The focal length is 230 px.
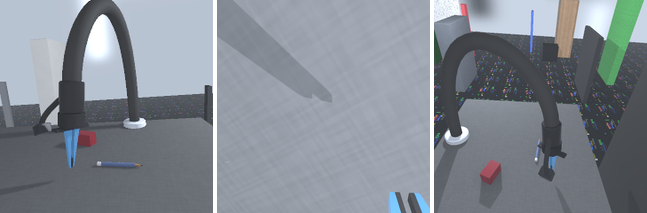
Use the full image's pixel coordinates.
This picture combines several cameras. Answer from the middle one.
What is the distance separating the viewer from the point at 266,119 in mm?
121

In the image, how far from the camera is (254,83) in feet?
0.375

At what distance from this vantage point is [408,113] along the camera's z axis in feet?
0.340

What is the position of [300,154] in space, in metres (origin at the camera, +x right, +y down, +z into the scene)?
(-0.012, 0.026, 0.125)

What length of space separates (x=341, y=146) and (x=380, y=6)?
6.7 cm

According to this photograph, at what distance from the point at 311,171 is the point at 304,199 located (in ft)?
0.070

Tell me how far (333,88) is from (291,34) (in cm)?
3.0

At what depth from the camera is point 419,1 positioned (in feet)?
0.284

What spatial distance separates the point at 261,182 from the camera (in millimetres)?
138

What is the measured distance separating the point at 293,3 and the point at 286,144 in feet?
0.226

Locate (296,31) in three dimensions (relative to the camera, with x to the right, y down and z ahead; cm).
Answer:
(-1.2, -3.2, 10.0)

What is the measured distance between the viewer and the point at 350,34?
0.316ft

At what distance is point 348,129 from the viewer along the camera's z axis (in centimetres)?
11.3

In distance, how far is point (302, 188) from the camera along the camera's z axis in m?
0.133

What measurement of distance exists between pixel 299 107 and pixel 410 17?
63mm

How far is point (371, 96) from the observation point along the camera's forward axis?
0.104 meters

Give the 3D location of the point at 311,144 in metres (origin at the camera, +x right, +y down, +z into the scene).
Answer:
(-0.006, 0.020, 0.121)
